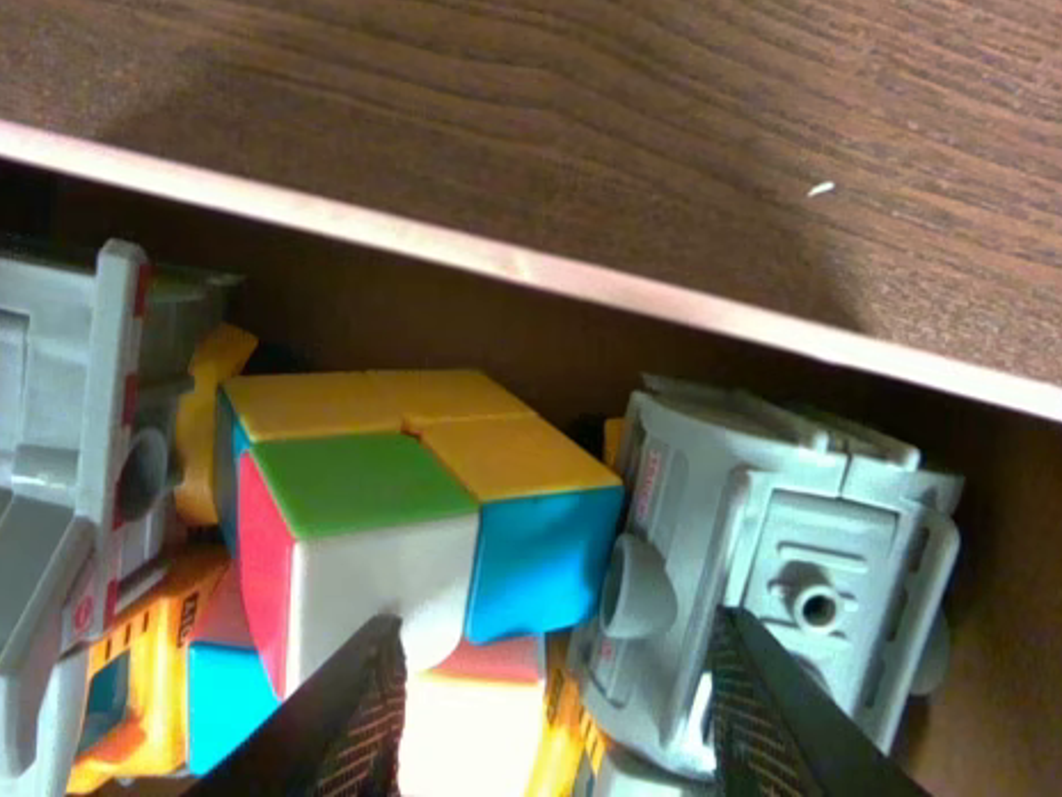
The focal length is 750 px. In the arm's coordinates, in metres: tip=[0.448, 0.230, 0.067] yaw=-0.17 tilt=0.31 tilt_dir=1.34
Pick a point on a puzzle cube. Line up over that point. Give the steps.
Puzzle cube: pixel (355, 532)
Where the gripper would land: (531, 570)
Error right in the image ~ -0.026 m
Error up in the image ~ 0.011 m
Image right, in the arm's axes = (cos(yaw), sin(yaw)) = (cos(-0.17), sin(-0.17)) = (0.986, -0.169)
Image up, in the arm's axes = (-sin(yaw), cos(yaw)) = (0.169, 0.986)
Move = error right * image right + error up * image up = -0.026 * (0.986, -0.169) + 0.011 * (0.169, 0.986) = (-0.024, 0.015) m
Target = tip + move = (0.448, 0.230) + (-0.024, 0.015) = (0.424, 0.245) m
Distance to move = sqrt((-0.024)**2 + 0.015**2) = 0.028 m
Lined up already (within 0.02 m)? 0.028 >= 0.02, so no
